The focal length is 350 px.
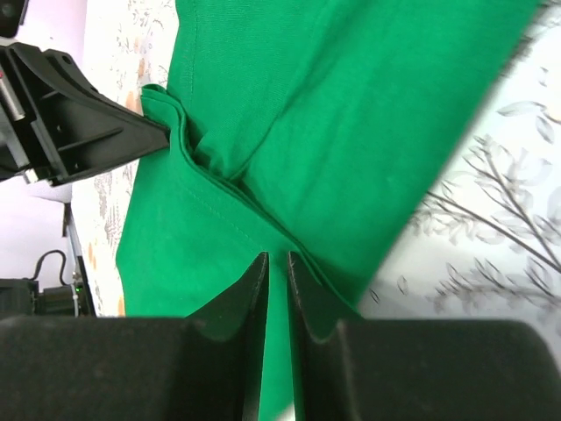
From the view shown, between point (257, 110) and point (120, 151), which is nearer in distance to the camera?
point (257, 110)

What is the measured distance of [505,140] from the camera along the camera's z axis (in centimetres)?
9.3

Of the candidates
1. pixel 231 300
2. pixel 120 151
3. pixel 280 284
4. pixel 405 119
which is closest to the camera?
pixel 231 300

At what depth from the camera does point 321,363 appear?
0.05 m

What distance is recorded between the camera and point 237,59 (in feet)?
0.62

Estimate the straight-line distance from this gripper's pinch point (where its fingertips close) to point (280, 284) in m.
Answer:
0.01

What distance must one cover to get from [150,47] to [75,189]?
50.5 cm

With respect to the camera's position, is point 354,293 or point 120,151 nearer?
point 354,293

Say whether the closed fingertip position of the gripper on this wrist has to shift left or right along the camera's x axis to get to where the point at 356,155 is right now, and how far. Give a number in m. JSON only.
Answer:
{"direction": "right", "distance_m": 0.029}

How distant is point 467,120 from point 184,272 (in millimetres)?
187

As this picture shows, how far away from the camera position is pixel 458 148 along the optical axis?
10.2 centimetres

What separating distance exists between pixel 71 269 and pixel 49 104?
0.63m

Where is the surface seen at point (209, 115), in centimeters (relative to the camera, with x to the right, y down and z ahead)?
(-4.4, -6.0, 20.9)

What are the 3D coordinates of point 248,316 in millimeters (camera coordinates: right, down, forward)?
(-8, 24, 81)

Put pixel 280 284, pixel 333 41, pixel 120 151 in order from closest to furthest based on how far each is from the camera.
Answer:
pixel 333 41
pixel 280 284
pixel 120 151

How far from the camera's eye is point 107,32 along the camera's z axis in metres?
0.48

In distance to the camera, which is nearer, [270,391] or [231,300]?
[231,300]

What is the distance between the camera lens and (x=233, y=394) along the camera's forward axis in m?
0.06

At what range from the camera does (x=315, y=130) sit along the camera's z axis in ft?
0.47

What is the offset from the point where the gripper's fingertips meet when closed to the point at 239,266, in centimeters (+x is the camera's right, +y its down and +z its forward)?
(-2.1, 0.8, 3.5)

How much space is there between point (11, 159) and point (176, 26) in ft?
0.53

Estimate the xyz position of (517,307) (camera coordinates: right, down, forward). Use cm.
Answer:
(6.3, 2.5, 9.0)

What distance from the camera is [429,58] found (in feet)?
0.35

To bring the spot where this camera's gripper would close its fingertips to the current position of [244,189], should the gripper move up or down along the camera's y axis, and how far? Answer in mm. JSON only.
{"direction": "up", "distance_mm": 32}

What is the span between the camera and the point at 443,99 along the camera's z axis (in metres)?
0.10

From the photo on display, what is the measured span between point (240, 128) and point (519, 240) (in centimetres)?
13.4

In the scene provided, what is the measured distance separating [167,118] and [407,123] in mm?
190
